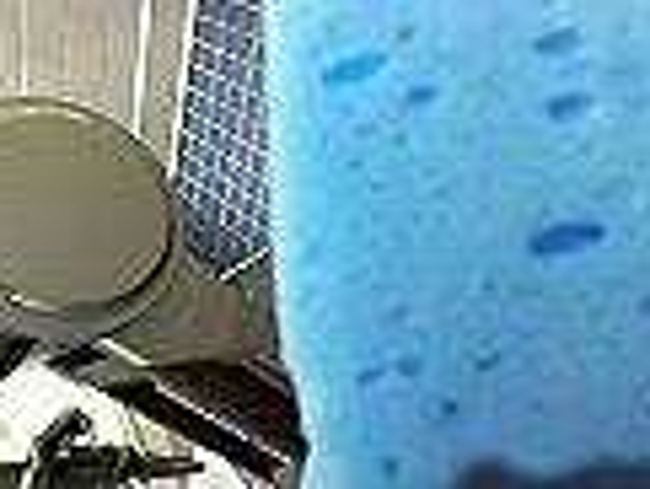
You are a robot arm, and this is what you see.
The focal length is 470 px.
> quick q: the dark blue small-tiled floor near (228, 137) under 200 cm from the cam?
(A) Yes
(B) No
A
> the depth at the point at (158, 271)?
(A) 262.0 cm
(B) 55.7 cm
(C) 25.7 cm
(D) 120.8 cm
C
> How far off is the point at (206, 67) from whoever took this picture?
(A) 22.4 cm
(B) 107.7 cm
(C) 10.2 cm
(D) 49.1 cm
B
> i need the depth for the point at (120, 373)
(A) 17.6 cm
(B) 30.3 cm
B
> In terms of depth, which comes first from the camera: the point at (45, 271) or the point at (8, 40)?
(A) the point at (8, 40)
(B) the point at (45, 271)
B
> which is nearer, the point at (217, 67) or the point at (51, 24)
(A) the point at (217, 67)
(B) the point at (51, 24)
B
